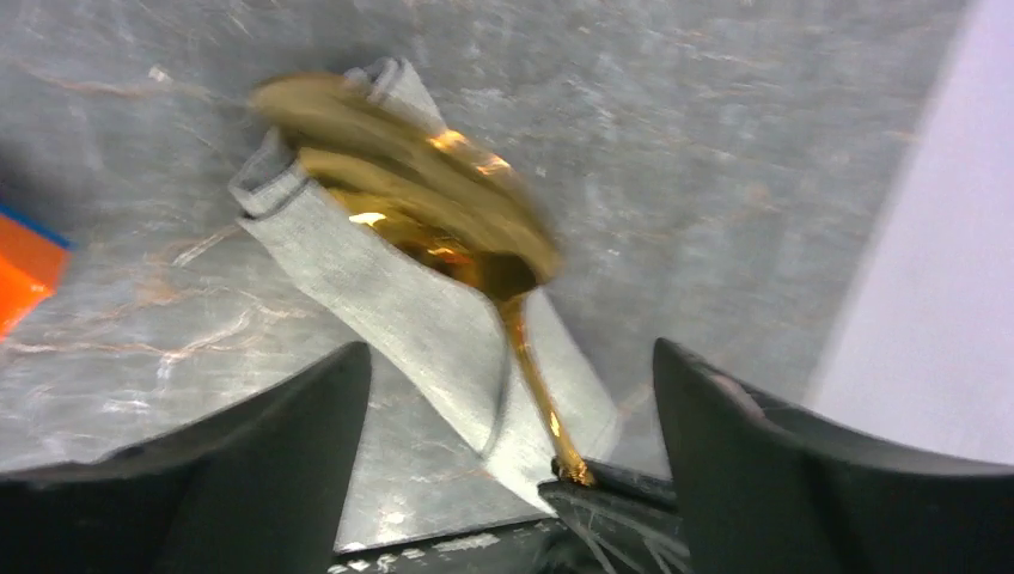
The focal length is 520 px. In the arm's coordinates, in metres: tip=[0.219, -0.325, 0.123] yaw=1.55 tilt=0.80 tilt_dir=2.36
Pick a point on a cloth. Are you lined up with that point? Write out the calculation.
Cloth: at (427, 322)
Spot straight below the gripper: (386, 276)
Error right in the image ≈ 0.019 m
Error up in the image ≈ -0.026 m
Image right, in the arm's axes = (cos(yaw), sin(yaw)) = (cos(1.55), sin(1.55)) = (0.021, 1.000)
Image up, in the arm's axes = (-sin(yaw), cos(yaw)) = (-1.000, 0.021)
Move = error right * image right + error up * image up = 0.019 * (0.021, 1.000) + (-0.026) * (-1.000, 0.021) = (0.026, 0.018) m
Target = tip + move = (0.219, -0.325) + (0.026, 0.018) = (0.245, -0.307) m
Length of the move = sqrt(0.026^2 + 0.018^2) = 0.032 m
Lined up (within 0.02 m)? 0.032 >= 0.02, so no
